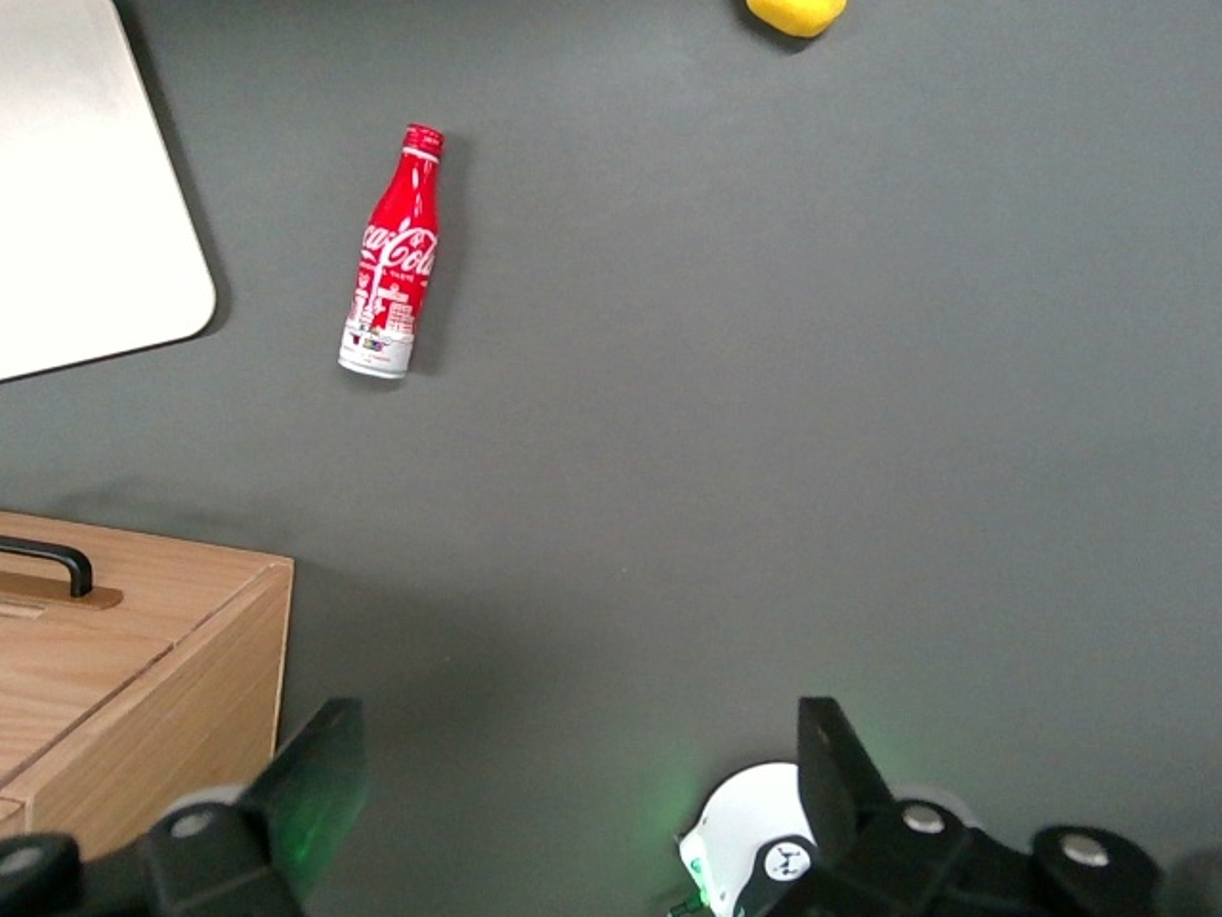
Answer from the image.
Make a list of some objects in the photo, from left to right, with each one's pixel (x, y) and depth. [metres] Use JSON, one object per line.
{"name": "wooden box", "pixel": [146, 690], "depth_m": 0.423}
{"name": "red Coca-Cola bottle", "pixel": [400, 239], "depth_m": 0.551}

